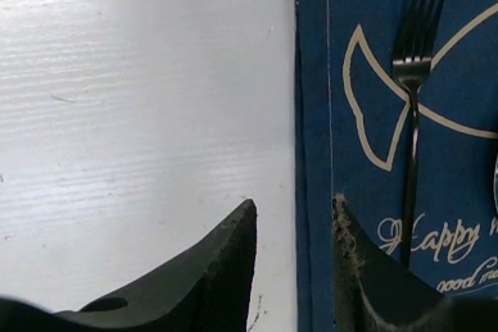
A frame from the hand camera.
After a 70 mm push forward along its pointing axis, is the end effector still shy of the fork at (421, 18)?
yes

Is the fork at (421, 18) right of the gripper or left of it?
right

